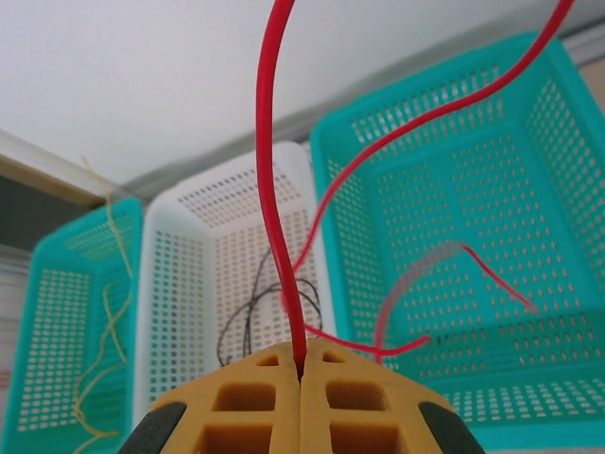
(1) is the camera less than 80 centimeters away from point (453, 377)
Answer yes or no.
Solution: Yes.
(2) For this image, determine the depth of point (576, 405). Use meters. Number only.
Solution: 0.282
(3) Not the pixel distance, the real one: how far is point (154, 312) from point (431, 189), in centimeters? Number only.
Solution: 39.0
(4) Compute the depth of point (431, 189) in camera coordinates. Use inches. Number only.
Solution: 18.2
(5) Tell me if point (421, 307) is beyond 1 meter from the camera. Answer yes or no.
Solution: No.
